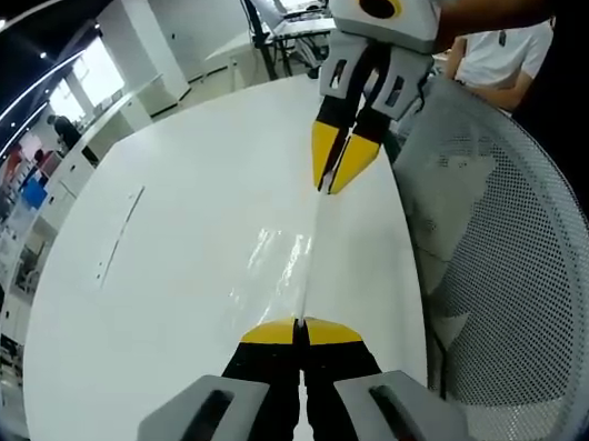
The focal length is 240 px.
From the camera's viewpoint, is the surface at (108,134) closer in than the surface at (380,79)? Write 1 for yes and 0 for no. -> 0
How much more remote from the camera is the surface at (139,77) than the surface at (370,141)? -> About 101.6 inches.
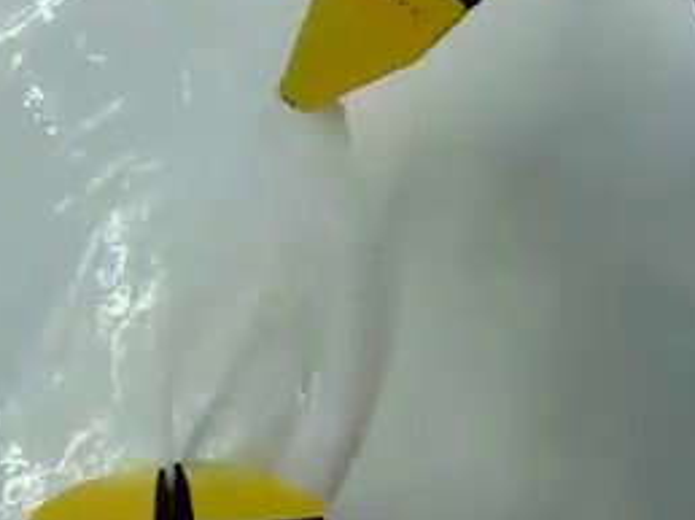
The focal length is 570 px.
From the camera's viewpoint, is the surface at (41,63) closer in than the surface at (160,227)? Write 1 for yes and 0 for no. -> 0
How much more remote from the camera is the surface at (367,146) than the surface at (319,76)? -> About 3.1 inches.
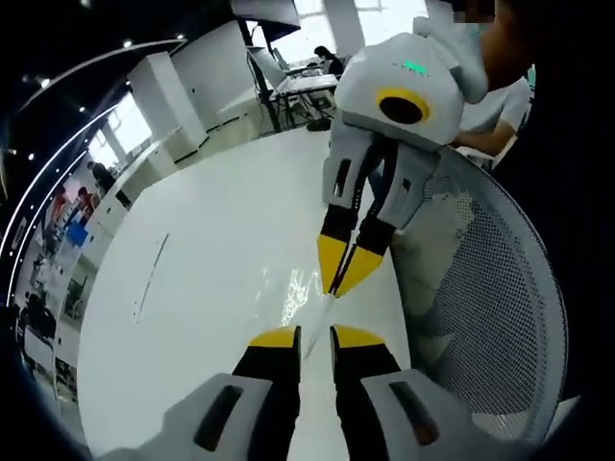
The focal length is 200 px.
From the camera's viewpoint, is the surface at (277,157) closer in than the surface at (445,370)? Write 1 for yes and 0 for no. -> 0
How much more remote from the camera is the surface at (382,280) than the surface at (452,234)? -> About 2.6 inches.
